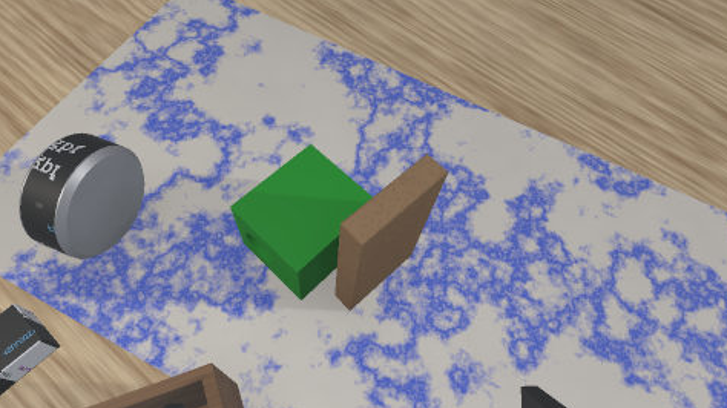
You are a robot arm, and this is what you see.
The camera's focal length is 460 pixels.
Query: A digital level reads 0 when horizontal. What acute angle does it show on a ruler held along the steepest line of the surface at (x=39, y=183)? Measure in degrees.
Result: about 22 deg
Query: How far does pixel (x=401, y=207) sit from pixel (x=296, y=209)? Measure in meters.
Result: about 0.093 meters
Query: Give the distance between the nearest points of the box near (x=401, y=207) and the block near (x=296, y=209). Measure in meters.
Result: about 0.015 meters
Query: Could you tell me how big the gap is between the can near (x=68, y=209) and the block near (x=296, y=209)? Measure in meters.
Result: about 0.086 meters
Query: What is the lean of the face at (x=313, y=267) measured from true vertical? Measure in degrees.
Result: about 1 deg
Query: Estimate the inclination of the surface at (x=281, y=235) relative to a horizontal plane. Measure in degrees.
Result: about 0 deg
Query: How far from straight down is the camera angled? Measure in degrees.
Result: about 29 deg
